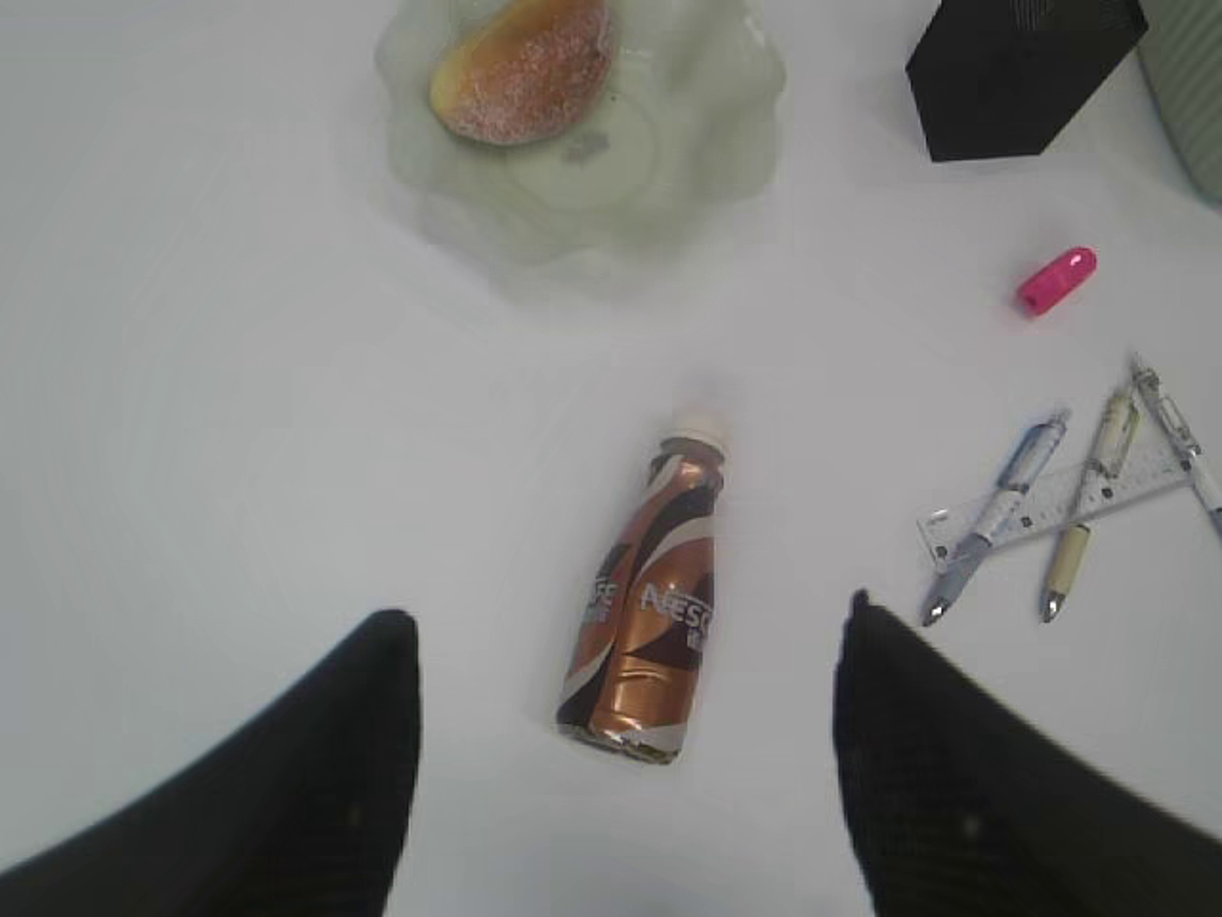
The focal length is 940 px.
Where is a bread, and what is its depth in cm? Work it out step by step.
Position in the image: (527, 75)
Edges: (434, 72), (608, 72)
Apparent size = 608 - 434 = 174 px
Physical size ≈ 9.5 cm
Distance from the camera = focal length × physical size / apparent size = 940 × 9.5 / 174 = 51.3 cm
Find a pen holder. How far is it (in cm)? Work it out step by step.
Position in the image: (1003, 71)
Edges: (911, 80), (1102, 80)
Apparent size = 1102 - 911 = 191 px
Physical size ≈ 10.6 cm
Distance from the camera = focal length × physical size / apparent size = 940 × 10.6 / 191 = 52.2 cm
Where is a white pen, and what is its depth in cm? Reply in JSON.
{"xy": [1041, 440], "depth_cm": 50.7}
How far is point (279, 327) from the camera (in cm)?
49.7
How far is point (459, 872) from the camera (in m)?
0.422
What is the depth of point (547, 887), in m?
0.423
